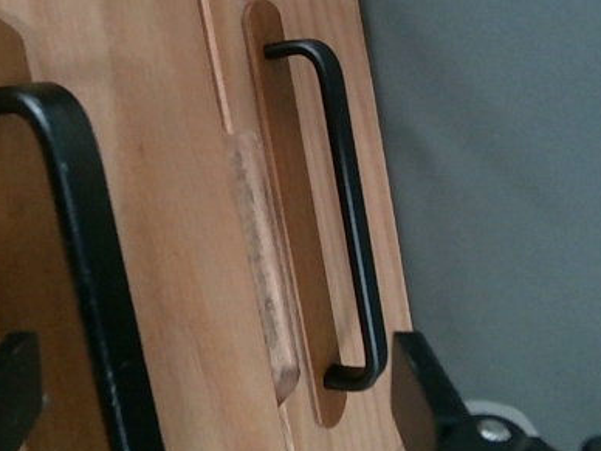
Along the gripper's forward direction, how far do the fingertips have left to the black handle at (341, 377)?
About 4.8 inches along the axis.
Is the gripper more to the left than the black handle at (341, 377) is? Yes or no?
yes
